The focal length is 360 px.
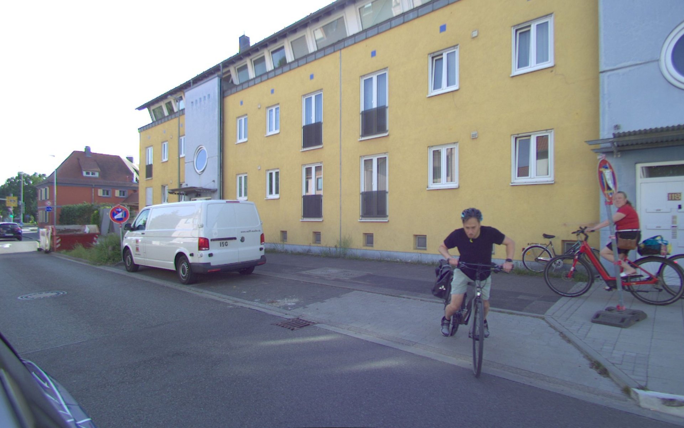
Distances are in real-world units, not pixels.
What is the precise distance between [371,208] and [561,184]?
5.64 m

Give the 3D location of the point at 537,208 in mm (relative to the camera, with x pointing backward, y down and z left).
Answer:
(-8865, -101, -5003)

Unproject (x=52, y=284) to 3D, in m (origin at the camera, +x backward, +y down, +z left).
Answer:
(-8.47, 1.66, 6.78)

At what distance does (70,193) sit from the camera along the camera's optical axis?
43522 millimetres

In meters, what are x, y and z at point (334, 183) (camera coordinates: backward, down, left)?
(-13.32, -1.06, 0.10)

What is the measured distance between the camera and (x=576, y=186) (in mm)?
8333

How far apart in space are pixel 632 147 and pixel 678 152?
0.70 meters

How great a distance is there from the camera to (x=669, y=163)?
7705mm

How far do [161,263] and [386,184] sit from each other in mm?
7382

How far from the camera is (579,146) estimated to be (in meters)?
8.30

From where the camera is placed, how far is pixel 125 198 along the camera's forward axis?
48103 mm

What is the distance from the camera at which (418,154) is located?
11035mm

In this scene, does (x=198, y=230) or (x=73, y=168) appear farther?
(x=73, y=168)

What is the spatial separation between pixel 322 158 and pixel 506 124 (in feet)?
21.9

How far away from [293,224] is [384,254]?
15.4ft

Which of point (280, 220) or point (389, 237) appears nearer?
point (389, 237)

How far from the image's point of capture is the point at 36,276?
9733 mm

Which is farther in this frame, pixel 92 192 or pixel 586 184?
pixel 92 192

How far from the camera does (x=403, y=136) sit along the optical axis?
11.4 m

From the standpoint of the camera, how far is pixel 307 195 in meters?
14.7

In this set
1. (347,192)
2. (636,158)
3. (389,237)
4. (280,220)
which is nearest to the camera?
(636,158)

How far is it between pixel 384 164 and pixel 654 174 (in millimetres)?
7066

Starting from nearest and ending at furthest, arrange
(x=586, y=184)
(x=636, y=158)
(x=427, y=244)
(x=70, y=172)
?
(x=636, y=158) < (x=586, y=184) < (x=427, y=244) < (x=70, y=172)
